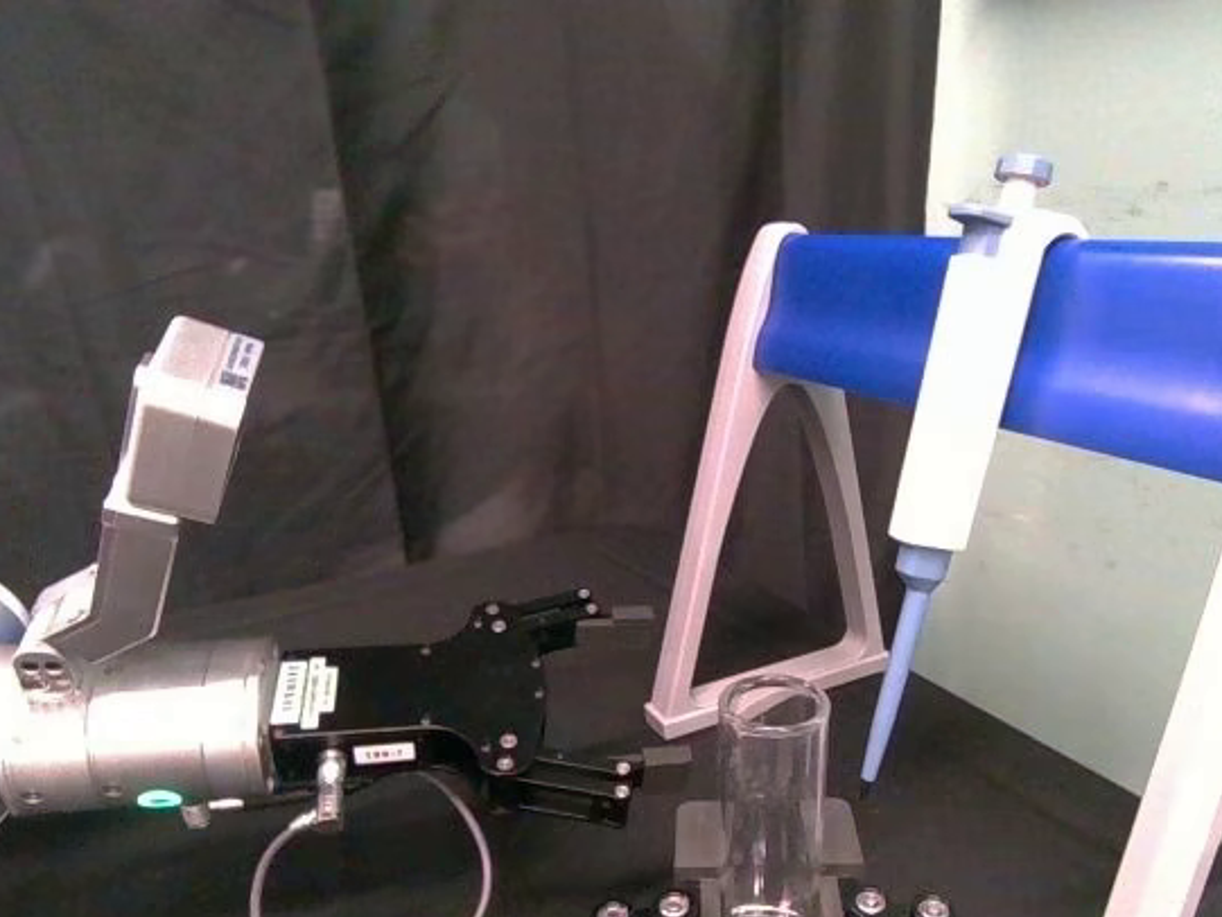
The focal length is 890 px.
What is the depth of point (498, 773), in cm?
31.1
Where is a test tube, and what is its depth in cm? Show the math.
Position in the image: (771, 712)
Opposite edges: (726, 842), (821, 842)
Apparent span = 821 - 726 = 95 px
True span: about 1.5 cm
Distance = focal length * true span / apparent span = 890 * 1.5 / 95 = 14.1 cm
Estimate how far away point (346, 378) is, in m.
0.678
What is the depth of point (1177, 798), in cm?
25.7
